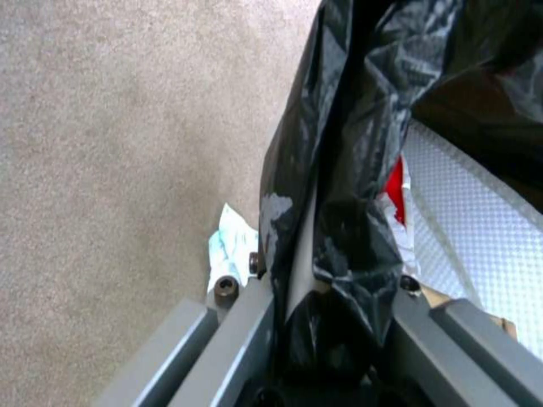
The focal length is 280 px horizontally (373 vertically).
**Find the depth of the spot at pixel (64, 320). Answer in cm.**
about 28.6 cm

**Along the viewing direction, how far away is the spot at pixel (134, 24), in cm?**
about 37.8 cm

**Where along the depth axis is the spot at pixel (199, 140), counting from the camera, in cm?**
about 42.6 cm

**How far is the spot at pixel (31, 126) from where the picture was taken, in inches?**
about 11.1 in

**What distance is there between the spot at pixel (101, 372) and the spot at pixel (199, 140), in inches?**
about 10.2 in

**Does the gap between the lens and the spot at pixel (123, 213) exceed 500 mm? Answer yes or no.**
no

